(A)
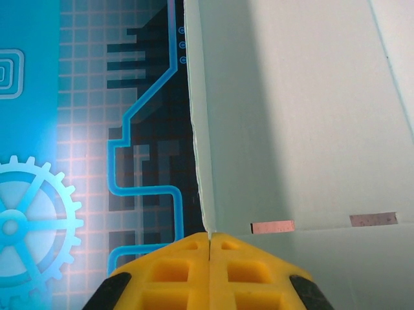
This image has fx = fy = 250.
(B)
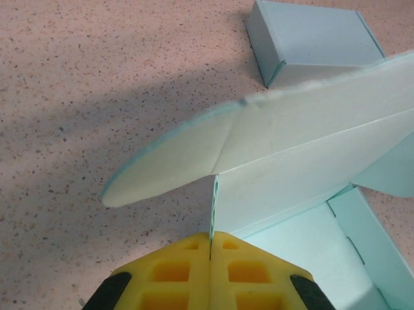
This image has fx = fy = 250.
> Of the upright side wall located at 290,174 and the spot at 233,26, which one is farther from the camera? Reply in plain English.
Looks like the spot at 233,26.
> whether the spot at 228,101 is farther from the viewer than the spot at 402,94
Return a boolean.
true
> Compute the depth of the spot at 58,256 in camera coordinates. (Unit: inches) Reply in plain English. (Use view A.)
Close to 19.6 inches.
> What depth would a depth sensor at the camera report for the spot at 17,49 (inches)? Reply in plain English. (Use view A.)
Somewhere near 21.8 inches.
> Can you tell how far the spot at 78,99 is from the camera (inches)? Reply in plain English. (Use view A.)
Approximately 21.5 inches.
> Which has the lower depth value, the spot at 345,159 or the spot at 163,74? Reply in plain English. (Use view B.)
It's the spot at 345,159.
